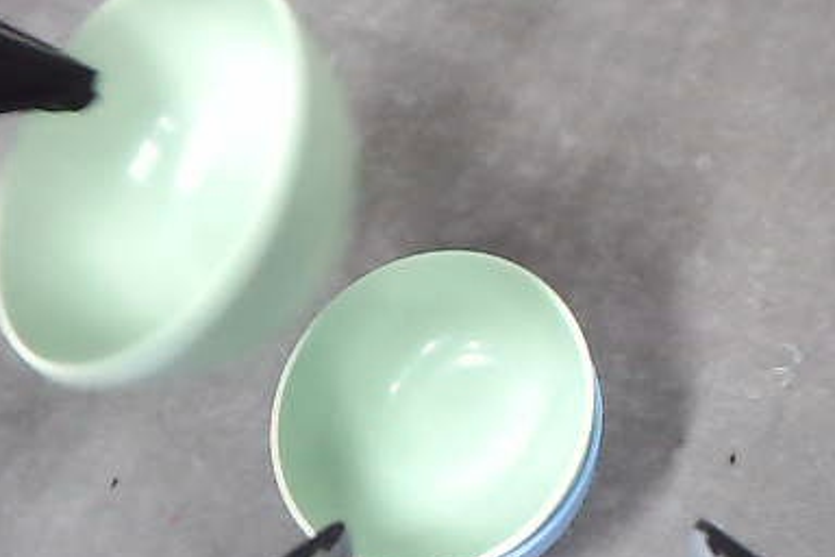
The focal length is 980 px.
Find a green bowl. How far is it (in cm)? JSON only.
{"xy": [168, 220], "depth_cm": 41.2}
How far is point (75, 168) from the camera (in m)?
0.391
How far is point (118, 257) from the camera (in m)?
0.403
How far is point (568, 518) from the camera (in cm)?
38.2
